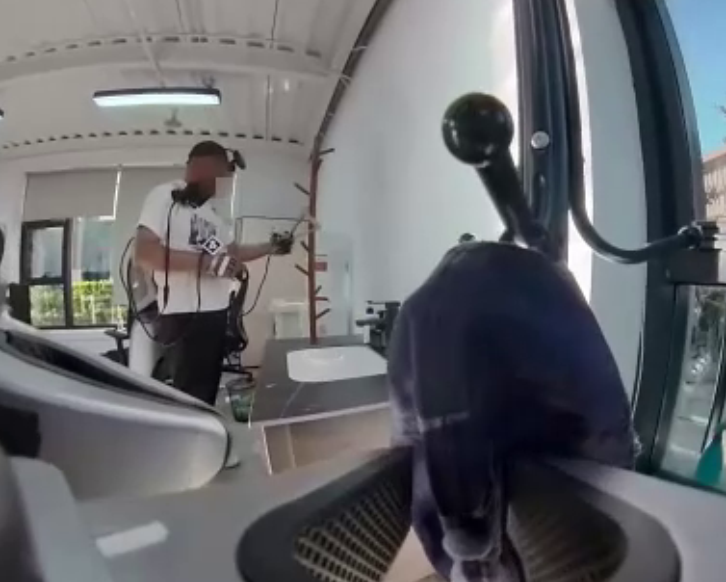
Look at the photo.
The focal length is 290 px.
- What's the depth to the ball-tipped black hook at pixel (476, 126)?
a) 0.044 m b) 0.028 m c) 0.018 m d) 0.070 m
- d) 0.070 m
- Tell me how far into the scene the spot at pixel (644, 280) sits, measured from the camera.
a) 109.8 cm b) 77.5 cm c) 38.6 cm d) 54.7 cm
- c) 38.6 cm
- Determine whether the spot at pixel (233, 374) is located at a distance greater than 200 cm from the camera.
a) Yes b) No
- a) Yes
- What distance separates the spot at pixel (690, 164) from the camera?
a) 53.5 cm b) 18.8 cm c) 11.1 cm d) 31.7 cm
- d) 31.7 cm
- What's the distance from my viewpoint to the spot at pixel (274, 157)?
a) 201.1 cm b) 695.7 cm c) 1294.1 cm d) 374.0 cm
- d) 374.0 cm
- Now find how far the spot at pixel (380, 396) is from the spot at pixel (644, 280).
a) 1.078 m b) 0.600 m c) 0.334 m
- b) 0.600 m
